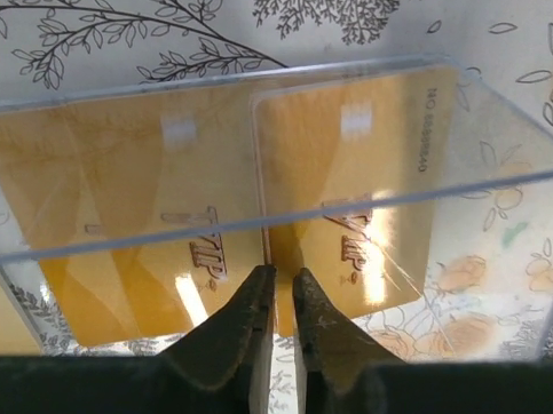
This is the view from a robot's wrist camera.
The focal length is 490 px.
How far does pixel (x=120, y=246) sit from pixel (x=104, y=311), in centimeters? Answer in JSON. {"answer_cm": 2.8}
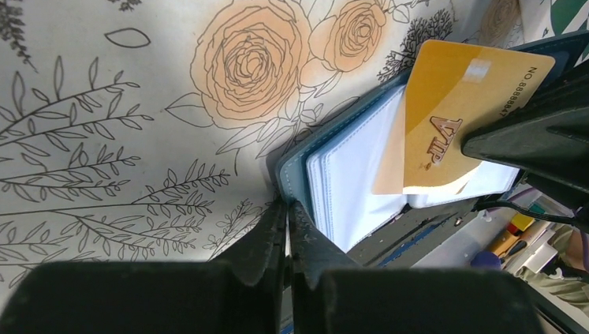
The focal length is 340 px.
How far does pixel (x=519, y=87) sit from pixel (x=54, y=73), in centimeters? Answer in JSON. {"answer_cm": 16.5}
